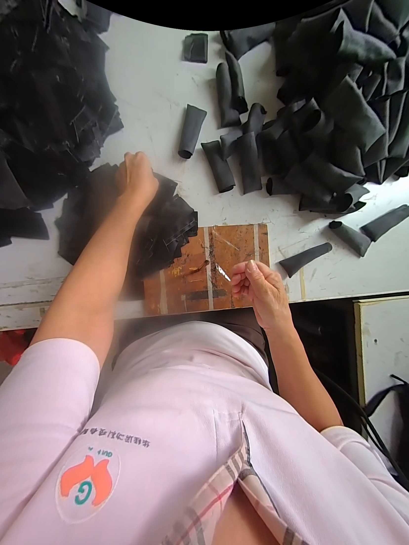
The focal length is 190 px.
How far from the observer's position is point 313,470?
17.0cm

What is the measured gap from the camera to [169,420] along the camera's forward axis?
0.176 metres

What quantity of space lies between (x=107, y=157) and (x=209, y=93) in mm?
257

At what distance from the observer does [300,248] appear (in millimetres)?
426

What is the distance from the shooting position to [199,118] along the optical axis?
0.386m

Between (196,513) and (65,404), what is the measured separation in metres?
0.128

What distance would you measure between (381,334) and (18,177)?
82.9 centimetres

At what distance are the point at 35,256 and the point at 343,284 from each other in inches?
26.60

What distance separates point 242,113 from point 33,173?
0.435 m

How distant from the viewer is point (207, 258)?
1.301ft

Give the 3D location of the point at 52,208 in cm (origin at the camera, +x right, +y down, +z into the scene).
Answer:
(-30.3, -12.9, 37.1)

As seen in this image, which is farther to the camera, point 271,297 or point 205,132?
point 205,132

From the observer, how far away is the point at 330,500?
0.154 meters

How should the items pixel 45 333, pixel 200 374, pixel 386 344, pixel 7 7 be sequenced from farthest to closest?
pixel 386 344 → pixel 7 7 → pixel 200 374 → pixel 45 333

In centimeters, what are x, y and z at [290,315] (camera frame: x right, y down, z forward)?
(12.8, 6.3, 27.4)

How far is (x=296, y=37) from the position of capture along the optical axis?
0.356m

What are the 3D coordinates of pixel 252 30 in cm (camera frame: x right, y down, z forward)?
(9.6, -48.2, 36.9)

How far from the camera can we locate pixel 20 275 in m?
0.380

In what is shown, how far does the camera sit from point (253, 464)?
16.6cm

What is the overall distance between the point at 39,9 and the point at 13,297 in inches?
20.26

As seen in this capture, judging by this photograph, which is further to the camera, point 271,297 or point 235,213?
point 235,213

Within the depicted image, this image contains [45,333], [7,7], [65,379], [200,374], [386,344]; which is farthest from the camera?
[386,344]

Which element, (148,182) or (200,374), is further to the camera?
(148,182)
